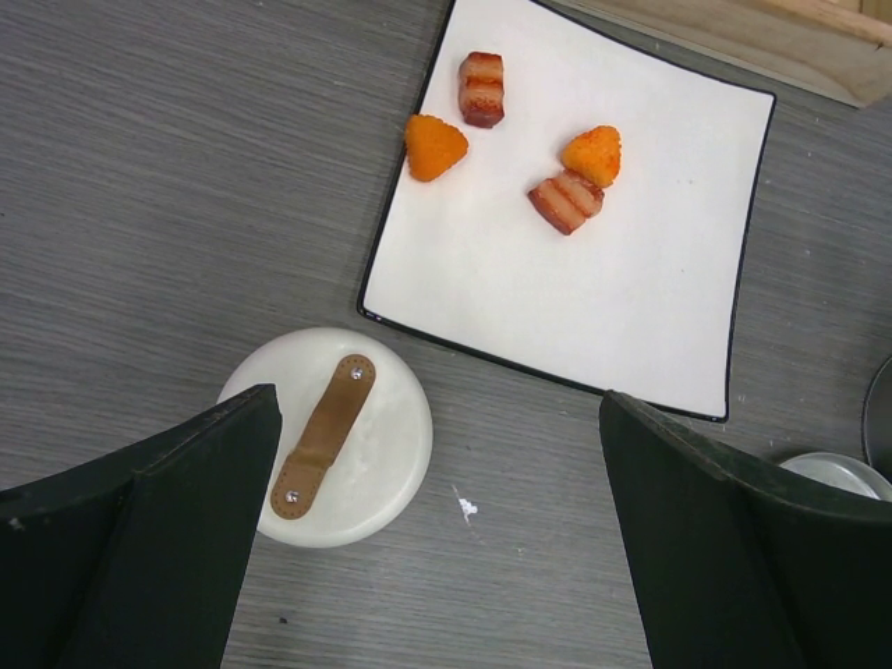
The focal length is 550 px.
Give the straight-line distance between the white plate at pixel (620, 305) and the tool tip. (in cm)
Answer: 19.6
